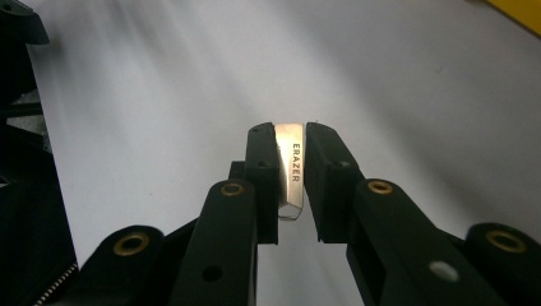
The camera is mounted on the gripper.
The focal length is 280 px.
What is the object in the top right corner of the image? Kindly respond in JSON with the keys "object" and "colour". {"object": "partly visible item of unclear identity", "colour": "yellow"}
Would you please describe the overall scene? The view looks down along a black gripper over a pale, flat surface. Its two fingers are on either side of a small, light-coloured object that bears dark printed lettering. Dark items lie beyond the surface at the left, and soft shadows fall across it.
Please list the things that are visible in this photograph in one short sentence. A black two-fingered gripper, a small light-coloured object with lettering, a pale flat surface, part of a yellow object and some dark items at the left are visible.
What depth does the camera see the spot at pixel (254, 148) at in centimeters? 9.2 centimetres
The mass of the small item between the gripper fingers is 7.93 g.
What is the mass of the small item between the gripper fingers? Its mass is 7.93 g.
